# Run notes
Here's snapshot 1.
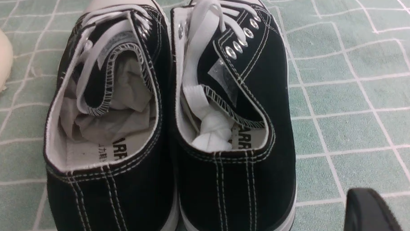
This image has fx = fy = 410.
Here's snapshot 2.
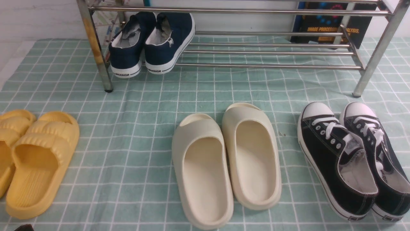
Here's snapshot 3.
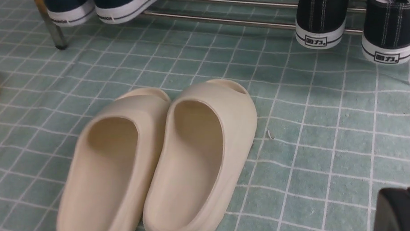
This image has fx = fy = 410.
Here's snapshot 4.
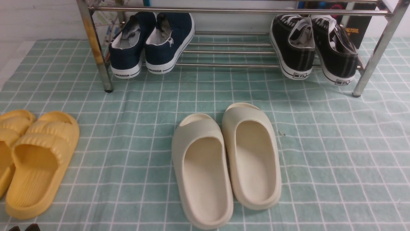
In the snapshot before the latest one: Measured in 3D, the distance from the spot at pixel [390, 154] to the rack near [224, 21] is 381 mm.
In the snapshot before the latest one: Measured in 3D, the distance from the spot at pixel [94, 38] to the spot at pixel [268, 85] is 386 mm.
